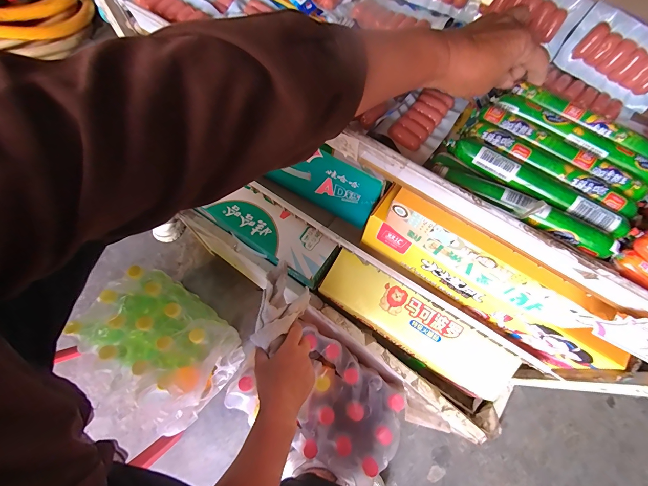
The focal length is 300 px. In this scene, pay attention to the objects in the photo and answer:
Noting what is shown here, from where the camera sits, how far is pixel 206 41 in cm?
17.3

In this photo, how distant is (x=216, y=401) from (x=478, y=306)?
0.708 metres

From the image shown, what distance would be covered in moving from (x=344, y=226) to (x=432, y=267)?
6.91 inches

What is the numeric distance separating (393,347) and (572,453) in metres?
0.622

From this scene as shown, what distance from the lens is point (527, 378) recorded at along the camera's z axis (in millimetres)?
508

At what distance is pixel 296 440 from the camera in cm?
58.2

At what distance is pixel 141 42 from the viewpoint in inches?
6.64

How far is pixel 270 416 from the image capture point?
375mm

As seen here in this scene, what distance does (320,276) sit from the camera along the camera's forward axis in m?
0.578

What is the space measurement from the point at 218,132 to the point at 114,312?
0.653m

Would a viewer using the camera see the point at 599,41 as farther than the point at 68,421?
Yes

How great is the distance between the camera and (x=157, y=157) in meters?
0.173

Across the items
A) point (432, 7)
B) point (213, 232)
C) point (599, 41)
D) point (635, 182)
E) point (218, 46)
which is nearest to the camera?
point (218, 46)

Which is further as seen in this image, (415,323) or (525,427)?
(525,427)

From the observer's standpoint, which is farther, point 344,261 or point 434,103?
point 344,261

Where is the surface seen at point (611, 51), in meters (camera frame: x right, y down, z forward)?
(0.321, -0.214, 0.334)

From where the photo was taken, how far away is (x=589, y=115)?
0.294 metres

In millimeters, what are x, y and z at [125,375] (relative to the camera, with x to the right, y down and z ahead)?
(-397, 264, 596)

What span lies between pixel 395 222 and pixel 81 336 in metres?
0.699

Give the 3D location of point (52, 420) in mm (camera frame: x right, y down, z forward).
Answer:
(-187, 123, 206)

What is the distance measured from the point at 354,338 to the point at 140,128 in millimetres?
512

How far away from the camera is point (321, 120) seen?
0.684 ft

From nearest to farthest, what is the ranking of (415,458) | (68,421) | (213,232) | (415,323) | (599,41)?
(68,421), (599,41), (415,323), (213,232), (415,458)
